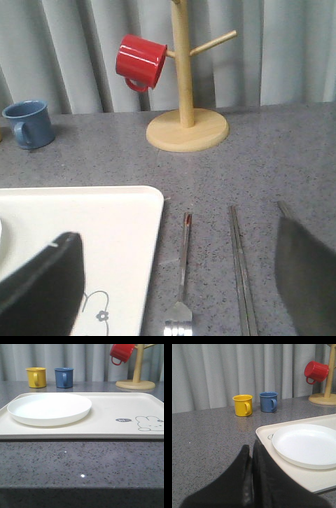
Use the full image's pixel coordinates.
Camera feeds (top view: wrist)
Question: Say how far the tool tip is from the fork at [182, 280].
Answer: 253mm

